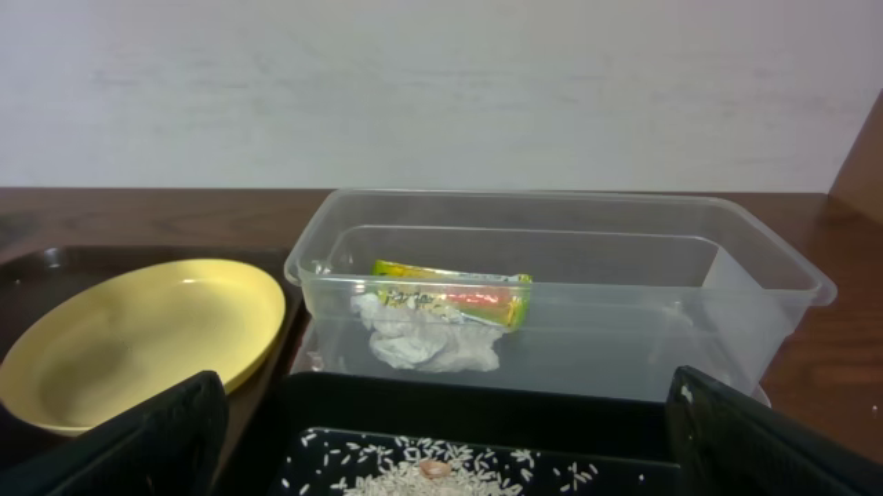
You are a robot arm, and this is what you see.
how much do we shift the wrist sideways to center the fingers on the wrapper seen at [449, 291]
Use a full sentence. The sideways correction needed to align the end effector with the wrapper seen at [449, 291] is 0.6 cm to the right.
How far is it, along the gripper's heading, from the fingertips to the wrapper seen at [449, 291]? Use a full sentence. Counting only the direction the gripper points, the wrapper seen at [449, 291] is ahead of the jaw tips by 15.5 cm.
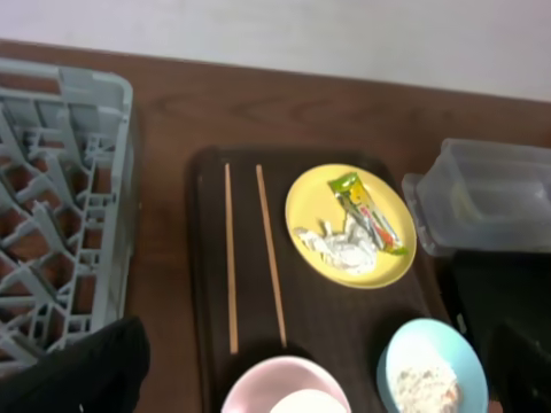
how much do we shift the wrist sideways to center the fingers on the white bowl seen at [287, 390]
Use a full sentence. The sideways correction needed to align the end effector with the white bowl seen at [287, 390] is 2.5 cm to the left.
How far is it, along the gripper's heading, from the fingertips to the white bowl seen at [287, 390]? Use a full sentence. Counting only the direction the gripper points, the white bowl seen at [287, 390] is ahead of the jaw tips by 17.3 cm.
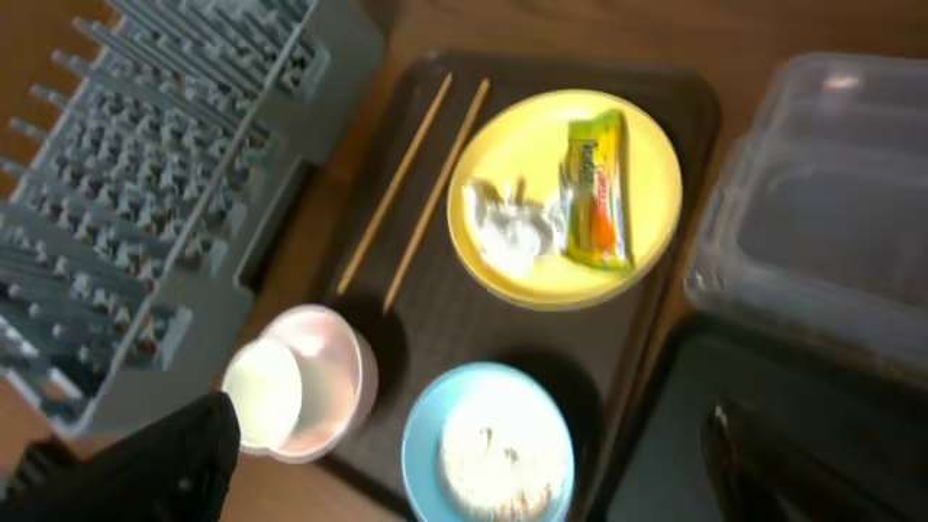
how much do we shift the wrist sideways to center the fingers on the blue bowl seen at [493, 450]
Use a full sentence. The sideways correction needed to align the end effector with the blue bowl seen at [493, 450] is 2.4 cm to the right.
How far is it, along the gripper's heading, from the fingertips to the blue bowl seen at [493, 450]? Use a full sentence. Counting only the direction the gripper points, the blue bowl seen at [493, 450] is ahead of the jaw tips by 18.3 cm.
